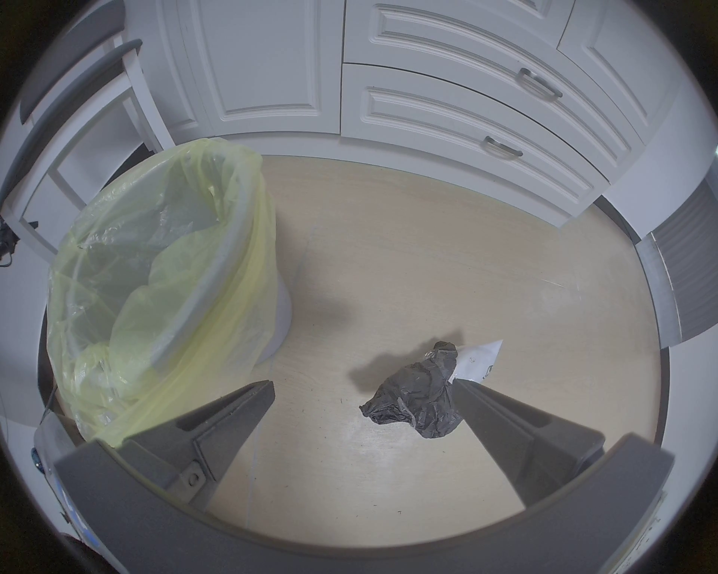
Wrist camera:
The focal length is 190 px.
So how far is point <465, 358> from point <528, 224> (mm)? Just the number.
533
So how far is point <464, 249> from point <336, 169> (mm)? Just the number.
389
So how far is point <383, 242> from point <514, 216> (mm)? Just the number.
450
When you look at this picture and think about how far things are from the camera, which would you say is nearer, point <383, 242> or point <465, 358>?
point <465, 358>
Give me the range from the camera to point <336, 169>. I need it in mm. Just the number.
479
Identify the one closer to the camera: point <464, 249> or point <528, 224>.
point <464, 249>
Could you figure out which of point <439, 300> and point <514, 216> is farther away?
point <514, 216>
